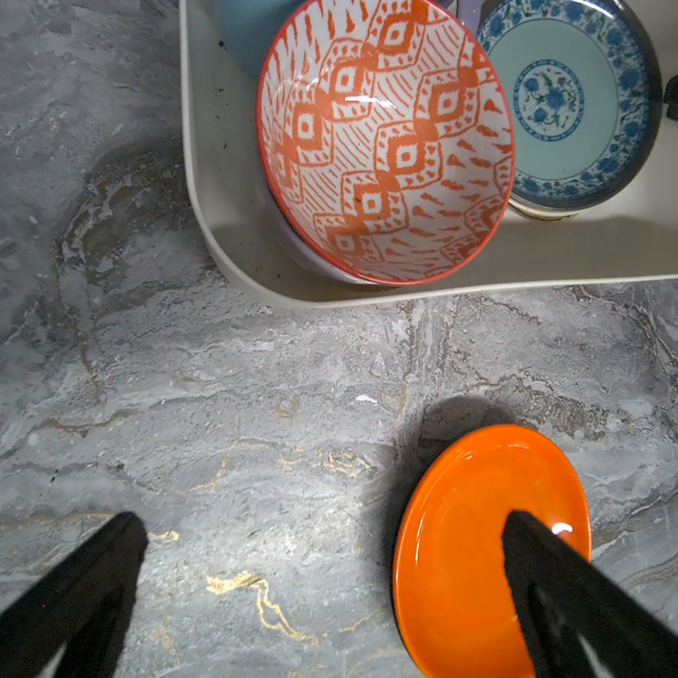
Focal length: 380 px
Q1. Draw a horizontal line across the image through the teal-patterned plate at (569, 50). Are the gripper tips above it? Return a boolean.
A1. false

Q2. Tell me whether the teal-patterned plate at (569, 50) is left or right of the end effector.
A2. right

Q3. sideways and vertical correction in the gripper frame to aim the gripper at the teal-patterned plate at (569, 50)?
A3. 0.180 meters right / 0.125 meters up

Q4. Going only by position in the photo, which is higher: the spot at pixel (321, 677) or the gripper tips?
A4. the gripper tips

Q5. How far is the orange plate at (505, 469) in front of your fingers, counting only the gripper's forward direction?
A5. about 0.121 meters

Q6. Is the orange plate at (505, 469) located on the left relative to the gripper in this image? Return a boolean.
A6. false

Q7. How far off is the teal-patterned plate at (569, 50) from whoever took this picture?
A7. about 0.272 meters

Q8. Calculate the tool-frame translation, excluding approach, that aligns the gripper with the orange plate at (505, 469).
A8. 0.123 meters right / 0.111 meters down

